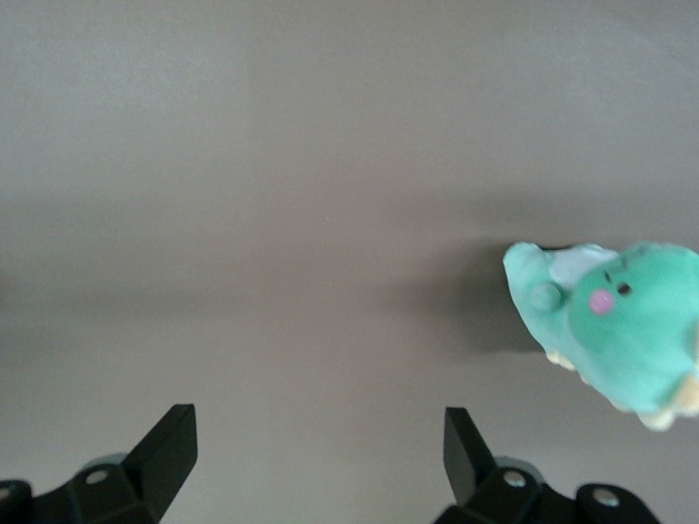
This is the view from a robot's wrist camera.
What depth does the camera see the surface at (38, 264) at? 42.5 cm
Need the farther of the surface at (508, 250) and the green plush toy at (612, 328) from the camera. the surface at (508, 250)
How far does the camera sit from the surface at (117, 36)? 36.4 cm
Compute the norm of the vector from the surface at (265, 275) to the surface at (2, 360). 30.8 cm
